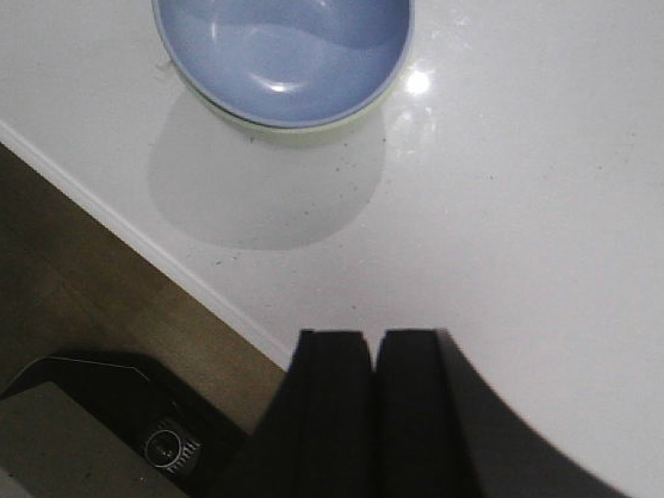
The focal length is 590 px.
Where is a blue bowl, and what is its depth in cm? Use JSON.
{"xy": [289, 33], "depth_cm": 36.6}
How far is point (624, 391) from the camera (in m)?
0.326
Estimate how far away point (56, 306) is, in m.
1.028
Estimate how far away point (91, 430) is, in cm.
77.3
